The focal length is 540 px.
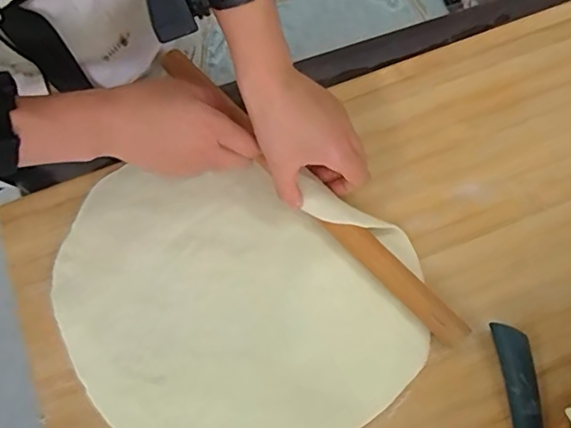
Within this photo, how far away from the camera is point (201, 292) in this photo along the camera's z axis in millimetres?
506

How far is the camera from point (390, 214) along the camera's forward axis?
19.67 inches

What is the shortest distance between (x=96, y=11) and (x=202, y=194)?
0.183 m

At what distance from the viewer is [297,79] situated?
435 mm

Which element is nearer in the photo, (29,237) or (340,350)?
(340,350)

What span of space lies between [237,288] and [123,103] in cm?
19.3

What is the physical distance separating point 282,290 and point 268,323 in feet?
0.103

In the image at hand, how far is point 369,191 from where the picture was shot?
1.648 ft

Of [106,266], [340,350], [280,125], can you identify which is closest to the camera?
[280,125]

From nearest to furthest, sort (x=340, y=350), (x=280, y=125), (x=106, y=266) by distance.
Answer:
(x=280, y=125) < (x=340, y=350) < (x=106, y=266)

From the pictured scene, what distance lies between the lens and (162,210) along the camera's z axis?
0.527m

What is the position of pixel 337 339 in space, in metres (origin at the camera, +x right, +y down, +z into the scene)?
(0.047, 0.111, 0.479)

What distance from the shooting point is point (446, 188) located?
1.644 feet

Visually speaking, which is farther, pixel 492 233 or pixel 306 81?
pixel 492 233

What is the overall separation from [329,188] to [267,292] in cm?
11.1

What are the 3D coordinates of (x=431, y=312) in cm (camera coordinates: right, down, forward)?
(12.7, 8.5, 46.0)

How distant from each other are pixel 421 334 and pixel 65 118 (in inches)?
13.46

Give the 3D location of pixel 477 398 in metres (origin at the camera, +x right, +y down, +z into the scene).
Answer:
(0.168, 0.161, 0.465)

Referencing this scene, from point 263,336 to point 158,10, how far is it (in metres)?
0.284

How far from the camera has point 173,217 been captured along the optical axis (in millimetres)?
525

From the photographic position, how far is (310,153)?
43.8 cm

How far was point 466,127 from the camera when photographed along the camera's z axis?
515 mm

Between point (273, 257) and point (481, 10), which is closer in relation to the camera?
point (273, 257)
